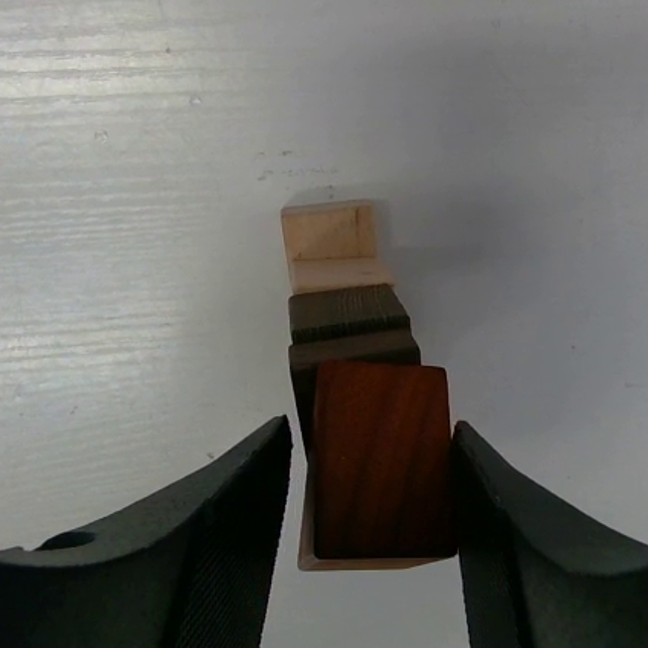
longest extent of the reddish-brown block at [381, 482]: 4.0 cm
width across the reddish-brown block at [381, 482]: 2.8 cm
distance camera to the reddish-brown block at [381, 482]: 12.2 cm
